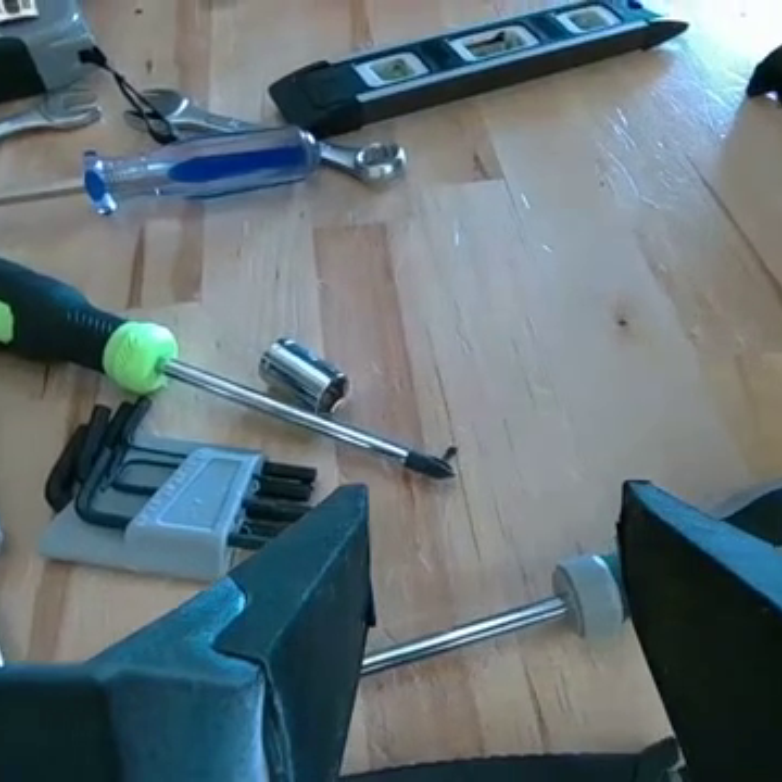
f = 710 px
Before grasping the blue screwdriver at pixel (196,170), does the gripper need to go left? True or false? True.
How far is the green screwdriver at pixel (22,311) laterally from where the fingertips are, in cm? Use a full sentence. The lateral shift required before the jaws line up with the green screwdriver at pixel (22,311) is 14.5 cm left.
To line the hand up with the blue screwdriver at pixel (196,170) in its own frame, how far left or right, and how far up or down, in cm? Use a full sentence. To center the blue screwdriver at pixel (196,170) on the tool axis, the gripper moves 11.0 cm left and 4.0 cm up.
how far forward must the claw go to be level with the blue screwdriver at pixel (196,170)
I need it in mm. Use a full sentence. For the fingertips to be even with the blue screwdriver at pixel (196,170), the arm must advance 208 mm.
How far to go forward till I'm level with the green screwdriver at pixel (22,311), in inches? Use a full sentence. Along where the gripper points, the separation between its tips and the green screwdriver at pixel (22,311) is 5.0 in.
